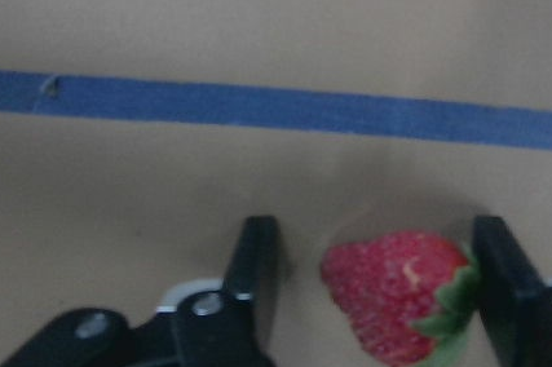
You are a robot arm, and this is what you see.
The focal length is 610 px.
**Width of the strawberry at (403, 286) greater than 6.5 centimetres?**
no

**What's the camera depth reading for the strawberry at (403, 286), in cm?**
13.2 centimetres

